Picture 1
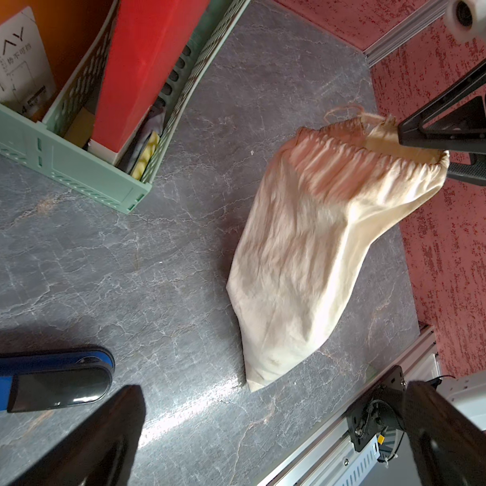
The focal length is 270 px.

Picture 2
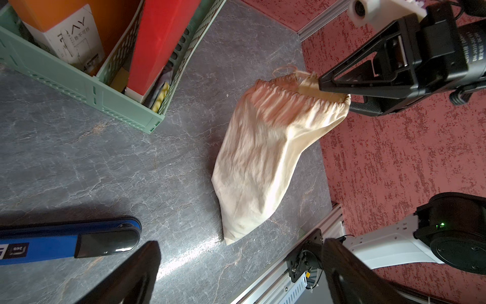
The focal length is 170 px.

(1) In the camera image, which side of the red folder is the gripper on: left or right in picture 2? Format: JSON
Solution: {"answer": "right"}
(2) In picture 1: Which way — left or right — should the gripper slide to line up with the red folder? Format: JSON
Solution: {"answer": "left"}
